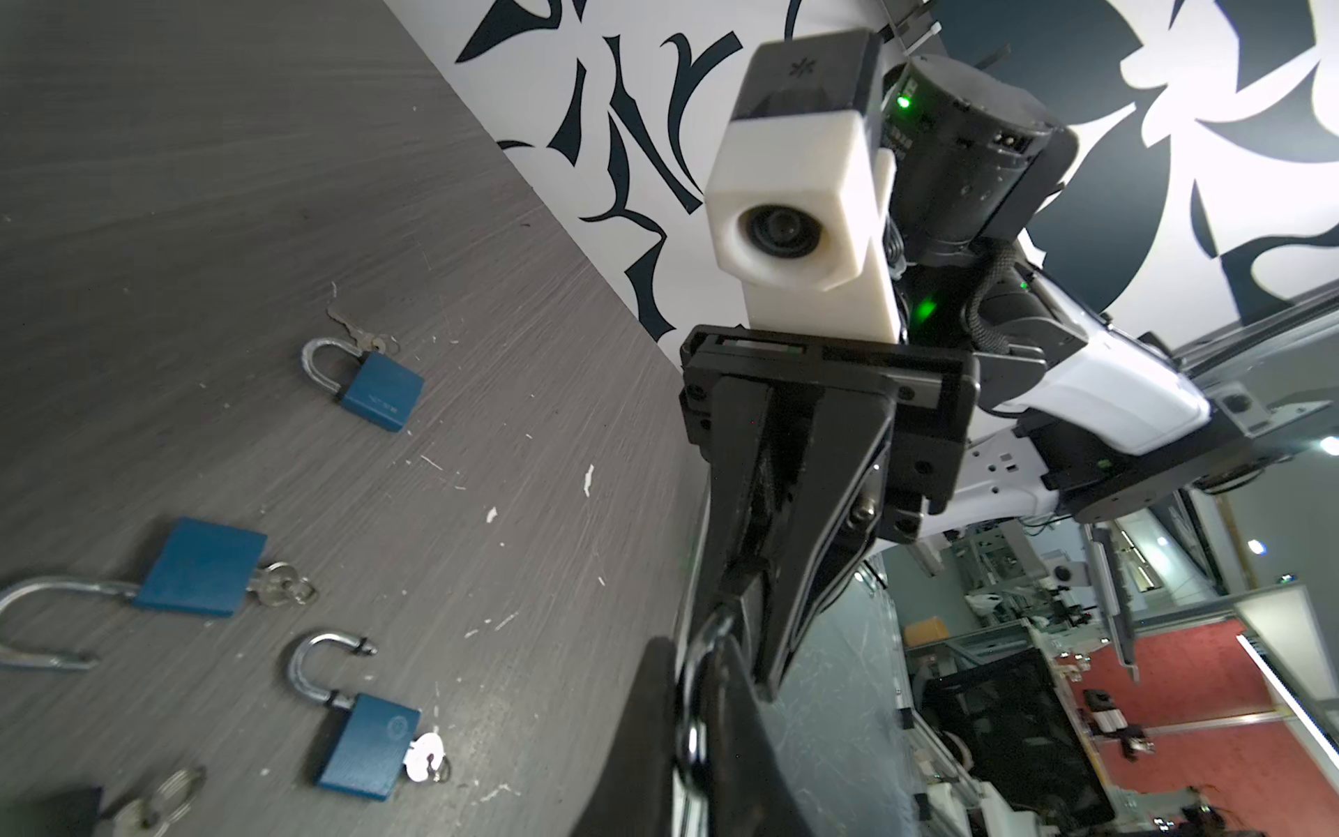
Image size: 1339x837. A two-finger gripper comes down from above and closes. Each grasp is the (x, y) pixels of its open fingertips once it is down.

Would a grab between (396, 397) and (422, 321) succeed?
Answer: No

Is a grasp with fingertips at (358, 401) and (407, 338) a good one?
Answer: No

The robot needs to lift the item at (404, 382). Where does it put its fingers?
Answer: [[341, 434], [382, 347]]

